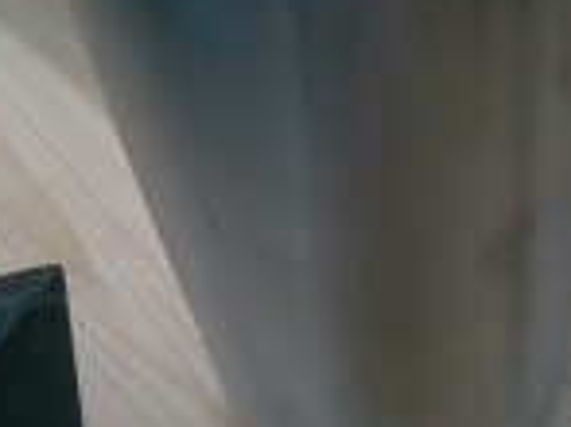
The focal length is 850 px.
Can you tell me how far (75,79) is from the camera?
0.30 m

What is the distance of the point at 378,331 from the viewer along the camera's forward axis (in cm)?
14.1

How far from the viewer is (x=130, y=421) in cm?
22.3

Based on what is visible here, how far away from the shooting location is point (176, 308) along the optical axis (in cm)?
24.1

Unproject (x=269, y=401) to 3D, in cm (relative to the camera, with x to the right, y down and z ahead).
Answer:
(-0.3, 3.9, 17.5)

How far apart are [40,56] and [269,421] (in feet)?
0.60

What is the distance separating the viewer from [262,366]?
0.535 feet

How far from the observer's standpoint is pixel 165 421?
22.2 cm

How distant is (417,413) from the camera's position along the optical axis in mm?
162

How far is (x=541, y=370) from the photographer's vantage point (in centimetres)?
17.6

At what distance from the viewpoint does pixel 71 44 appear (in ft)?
1.03

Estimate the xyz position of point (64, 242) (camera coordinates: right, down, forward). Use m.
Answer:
(-0.064, 0.009, 0.261)

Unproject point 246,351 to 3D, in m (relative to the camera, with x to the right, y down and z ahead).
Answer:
(-0.007, 0.026, 0.163)
